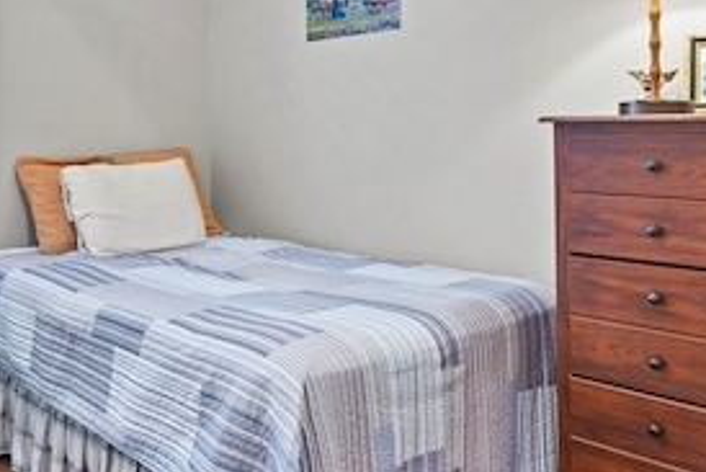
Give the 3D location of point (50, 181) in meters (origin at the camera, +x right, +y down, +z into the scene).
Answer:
(-1.23, -0.21, 3.08)

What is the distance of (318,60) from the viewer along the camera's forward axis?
338cm

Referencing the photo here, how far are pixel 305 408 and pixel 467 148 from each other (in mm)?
1465

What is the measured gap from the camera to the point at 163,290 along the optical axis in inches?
96.7

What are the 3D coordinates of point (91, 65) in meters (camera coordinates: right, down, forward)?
(-1.16, -0.75, 3.32)

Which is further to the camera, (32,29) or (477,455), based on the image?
(32,29)

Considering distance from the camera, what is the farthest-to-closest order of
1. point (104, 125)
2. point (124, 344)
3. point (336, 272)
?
point (104, 125)
point (336, 272)
point (124, 344)

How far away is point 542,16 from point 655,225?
94 centimetres

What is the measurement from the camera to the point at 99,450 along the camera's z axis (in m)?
2.27

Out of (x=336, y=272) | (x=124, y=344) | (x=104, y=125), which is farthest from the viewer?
(x=104, y=125)

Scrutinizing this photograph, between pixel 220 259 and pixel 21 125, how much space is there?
1031 millimetres

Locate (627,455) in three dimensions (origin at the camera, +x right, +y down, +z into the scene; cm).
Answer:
(65, 52, 223)

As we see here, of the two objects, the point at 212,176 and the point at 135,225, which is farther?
the point at 212,176

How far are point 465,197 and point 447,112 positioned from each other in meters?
0.32

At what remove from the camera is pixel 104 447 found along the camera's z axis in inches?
88.6

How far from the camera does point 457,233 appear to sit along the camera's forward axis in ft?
9.87

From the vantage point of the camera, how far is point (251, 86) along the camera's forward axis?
3.66 m

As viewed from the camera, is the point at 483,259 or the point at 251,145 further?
the point at 251,145

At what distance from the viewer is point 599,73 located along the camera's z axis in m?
2.61

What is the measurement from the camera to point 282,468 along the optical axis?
5.68ft

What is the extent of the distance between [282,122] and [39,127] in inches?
42.3

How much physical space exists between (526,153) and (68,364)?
164 centimetres

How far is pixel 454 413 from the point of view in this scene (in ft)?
7.15
